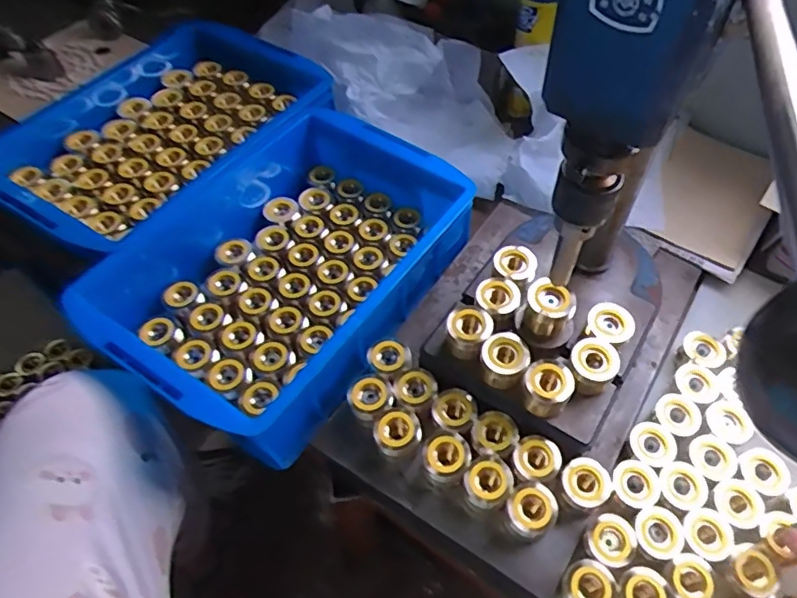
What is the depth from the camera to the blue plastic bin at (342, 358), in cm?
57.6
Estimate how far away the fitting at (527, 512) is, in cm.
46.7
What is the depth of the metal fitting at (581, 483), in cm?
47.3
